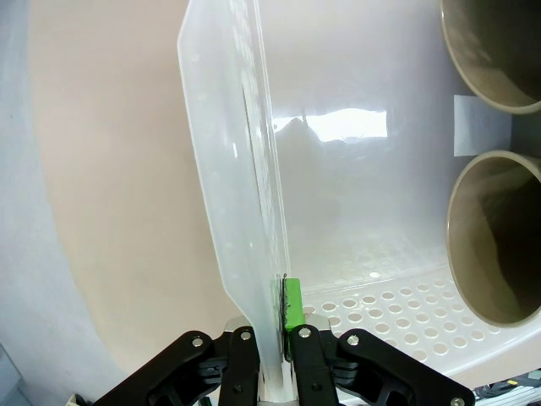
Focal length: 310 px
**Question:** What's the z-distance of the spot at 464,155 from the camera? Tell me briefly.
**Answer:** About 189 mm from the camera.

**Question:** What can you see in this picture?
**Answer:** A black gripper with a bit of green on it, a clear plastic container with a perforated part, two brownish round vessels and a pale rounded surface.

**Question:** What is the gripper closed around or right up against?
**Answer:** The edge of the clear plastic wall

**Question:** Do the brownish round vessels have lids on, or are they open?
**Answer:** They are open

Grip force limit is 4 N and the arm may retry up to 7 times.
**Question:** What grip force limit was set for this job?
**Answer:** The grip force limit is 4 N.

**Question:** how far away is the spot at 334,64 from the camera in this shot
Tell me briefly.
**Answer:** 175 mm or so.

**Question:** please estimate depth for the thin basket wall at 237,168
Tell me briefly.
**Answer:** Depth: 75 mm.

